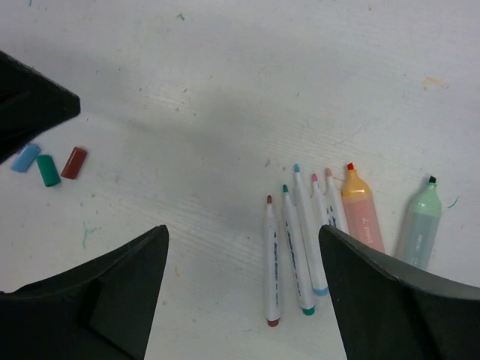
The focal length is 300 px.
Relative to the camera, the orange highlighter seen at x=360, y=217 sits at a depth of 238 mm.
Right now, the blue cap is 259 mm from the gripper tips.
The gap from the gripper tips to the pens is around 115 mm.
For the fingertips to be even with the pale green highlighter seen at x=418, y=225, the arm must advance 43 mm.
